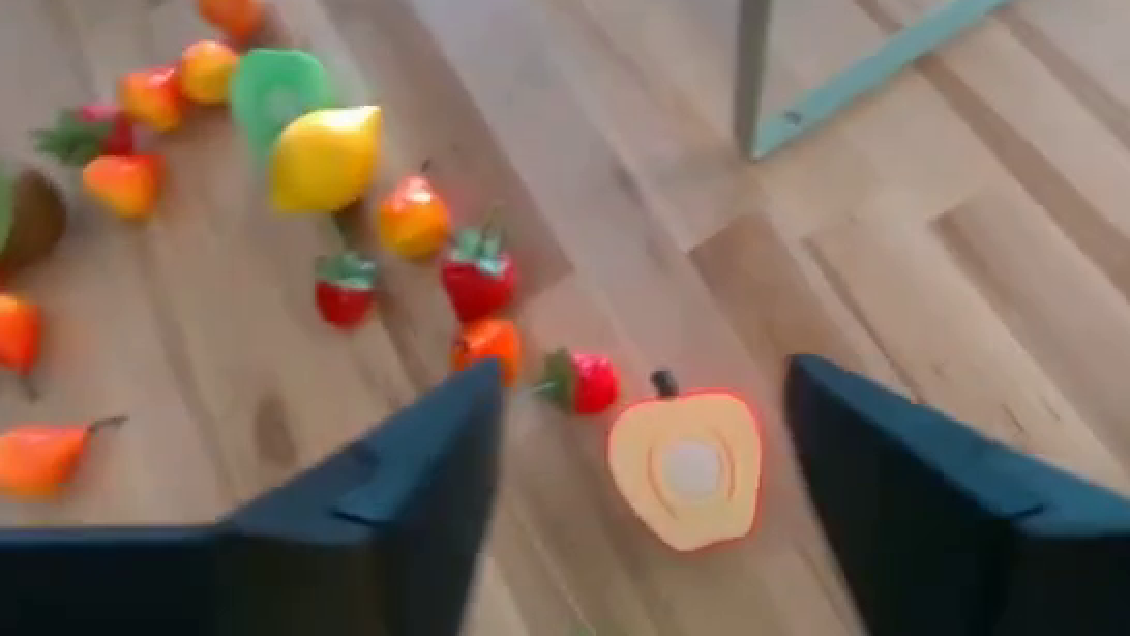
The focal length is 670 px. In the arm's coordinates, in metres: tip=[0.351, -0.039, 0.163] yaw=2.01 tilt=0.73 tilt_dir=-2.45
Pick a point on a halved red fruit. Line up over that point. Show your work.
Halved red fruit: pixel (688, 467)
Where the gripper would land: (706, 443)
Error right in the image ≈ -0.007 m
Error up in the image ≈ -0.009 m
Image right, in the arm's axes = (cos(yaw), sin(yaw)) = (cos(2.01), sin(2.01)) = (-0.425, 0.905)
Image up, in the arm's axes = (-sin(yaw), cos(yaw)) = (-0.905, -0.425)
Move = error right * image right + error up * image up = -0.007 * (-0.425, 0.905) + (-0.009) * (-0.905, -0.425) = (0.011, -0.003) m
Target = tip + move = (0.351, -0.039) + (0.011, -0.003) = (0.362, -0.042) m
Length of the move = sqrt(0.011^2 + (-0.003)^2) = 0.011 m
Lined up to begin with (within 0.02 m)? 0.011 < 0.02, so yes
